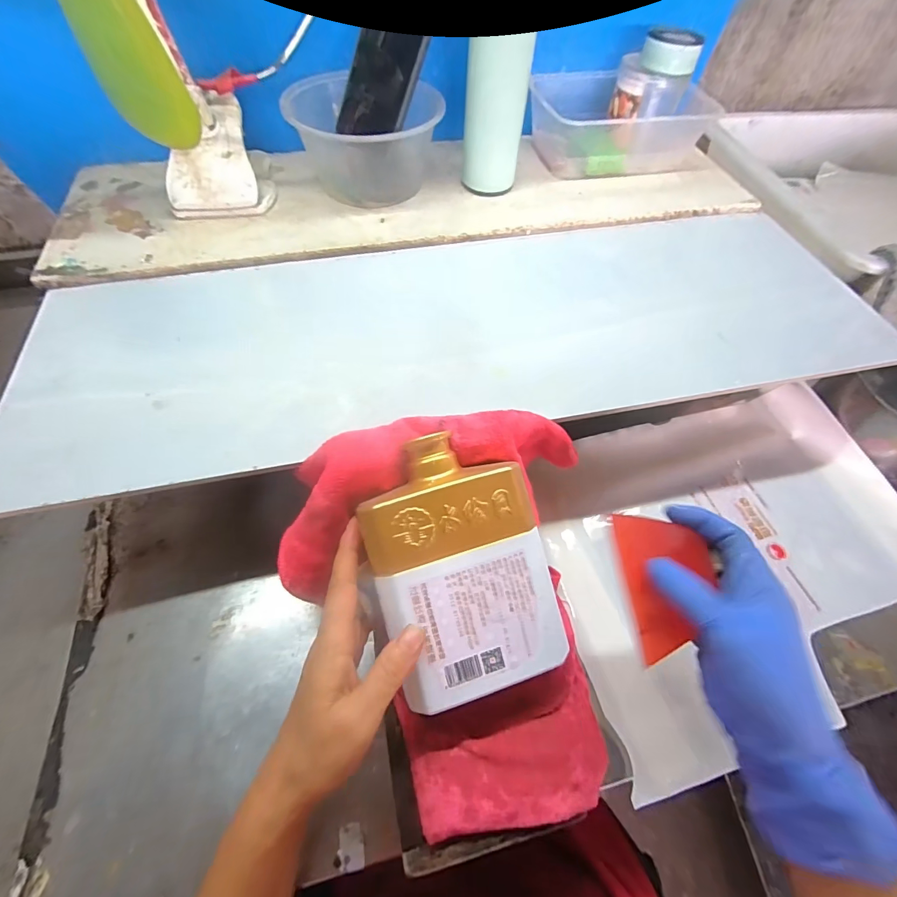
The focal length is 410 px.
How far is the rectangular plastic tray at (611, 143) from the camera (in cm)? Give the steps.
Endpoints: (530, 126), (723, 114)
Actual size ~ 24.2 cm
Apparent size = sqrt((723 - 530)**2 + (126 - 114)**2) = 193 px
Depth = focal length * actual size / apparent size = 410 * 24.2 / 193 = 51.4 cm
